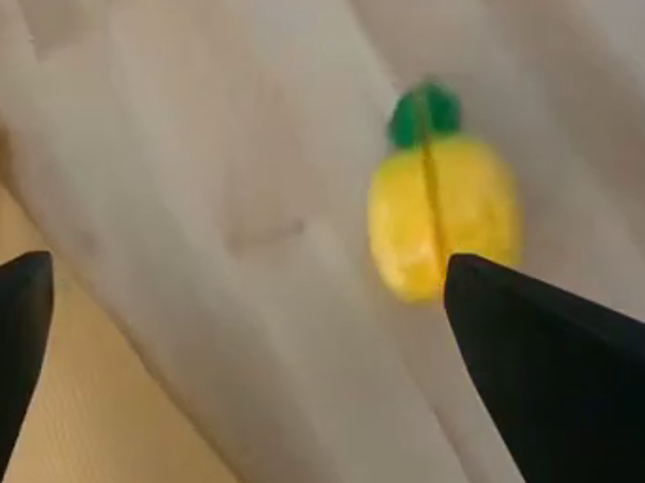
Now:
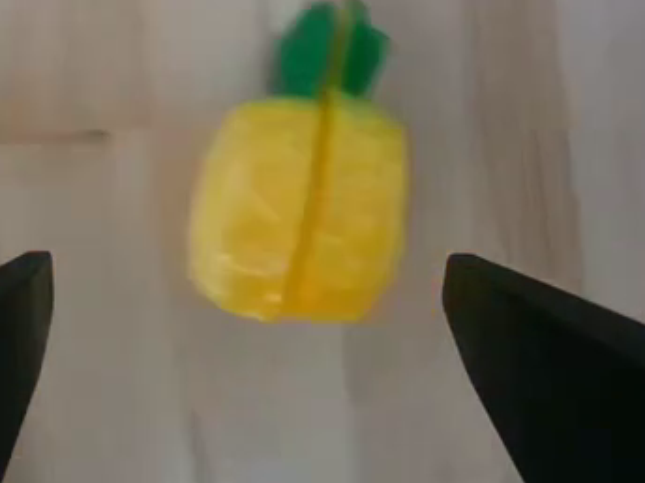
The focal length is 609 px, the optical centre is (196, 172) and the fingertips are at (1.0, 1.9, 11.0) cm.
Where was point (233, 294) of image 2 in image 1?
[410, 279]
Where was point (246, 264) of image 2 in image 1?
[407, 255]
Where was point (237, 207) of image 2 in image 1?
[392, 221]
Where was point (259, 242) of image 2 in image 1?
[410, 240]
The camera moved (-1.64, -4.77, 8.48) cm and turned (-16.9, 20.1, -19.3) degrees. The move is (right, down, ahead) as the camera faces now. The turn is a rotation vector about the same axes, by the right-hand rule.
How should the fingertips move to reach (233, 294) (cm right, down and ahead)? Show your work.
Match in image 1: (410, 279)
Lens distortion: small
Corrected for the turn = (410, 279) rotated by (16.9, -20.1, 19.3) degrees = (175, 124)
Disparity in y = 124 - 294 = -170 px
Pixels from centre = 124 - 172 = -48 px
Depth = (focal length * move down - pixels from centre * move ahead) / disparity = (609 * (-4.77) - (-48) * 8.48) / (-170) = (-2904.93 - (-407.04)) / (-170) = -2497.89 / (-170) = 14.7 cm
Right of the camera = (x - centre x) * depth / focal length = (233 - 196) * 14.7 / 609 = 0.9 cm
Down from the camera = (y - centre y) * depth / focal length = (294 - 172) * 14.7 / 609 = 2.9 cm
From the fingertips = (right, down, depth) - fingertips = (0.9, 2.9, 14.7) - (1.0, 1.9, 11.0) = (-0.1, 1.0, 3.7) cm
Would closing now pinch that exact spot? no
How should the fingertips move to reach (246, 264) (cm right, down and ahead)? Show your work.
Match in image 1: (407, 255)
Lens distortion: small
Corrected for the turn = (407, 255) rotated by (16.9, -20.1, 19.3) degrees = (180, 103)
Disparity in y = 103 - 264 = -161 px
Pixels from centre = 103 - 172 = -69 px
Depth = (focal length * move down - pixels from centre * move ahead) / disparity = (609 * (-4.77) - (-69) * 8.48) / (-161) = (-2904.93 - (-585.12)) / (-161) = -2319.81 / (-161) = 14.4 cm
Right of the camera = (x - centre x) * depth / focal length = (246 - 196) * 14.4 / 609 = 1.2 cm
Down from the camera = (y - centre y) * depth / focal length = (264 - 172) * 14.4 / 609 = 2.2 cm
From the fingertips = (right, down, depth) - fingertips = (1.2, 2.2, 14.4) - (1.0, 1.9, 11.0) = (0.2, 0.3, 3.4) cm
Would closing now pinch that exact spot? no
